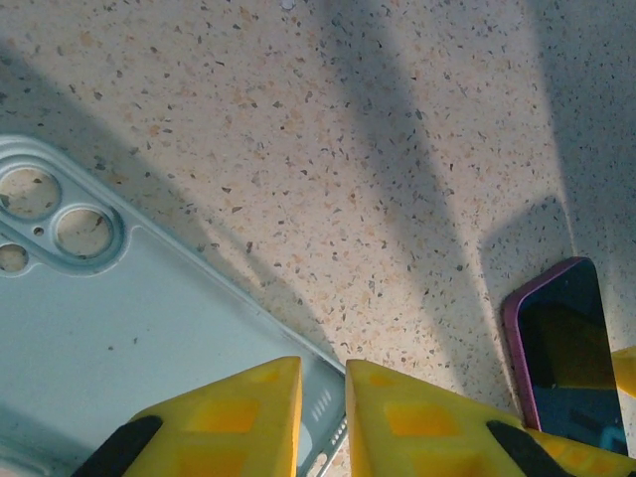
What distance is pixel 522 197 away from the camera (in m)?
0.205

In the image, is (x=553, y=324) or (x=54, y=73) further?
(x=553, y=324)

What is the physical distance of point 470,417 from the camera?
64mm

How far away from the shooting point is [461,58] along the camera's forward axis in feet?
0.605

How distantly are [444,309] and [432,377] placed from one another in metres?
0.032

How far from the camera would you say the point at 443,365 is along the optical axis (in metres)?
0.183

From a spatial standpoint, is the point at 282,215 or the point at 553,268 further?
the point at 553,268

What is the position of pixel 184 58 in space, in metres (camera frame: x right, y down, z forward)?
(-0.045, -0.060, 0.129)

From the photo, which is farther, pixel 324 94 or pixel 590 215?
pixel 590 215

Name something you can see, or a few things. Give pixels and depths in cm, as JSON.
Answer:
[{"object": "phone case", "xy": [150, 339], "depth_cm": 12.6}]

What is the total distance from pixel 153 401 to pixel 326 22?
0.501 ft

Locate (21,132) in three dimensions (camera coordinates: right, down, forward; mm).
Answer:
(-85, -30, 110)

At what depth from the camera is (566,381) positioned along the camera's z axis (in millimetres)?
214

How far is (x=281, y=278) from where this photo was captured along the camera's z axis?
0.146 meters

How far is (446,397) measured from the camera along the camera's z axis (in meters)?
0.070

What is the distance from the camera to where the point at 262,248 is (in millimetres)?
142

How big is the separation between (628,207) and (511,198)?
0.115 m

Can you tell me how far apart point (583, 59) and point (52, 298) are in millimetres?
291
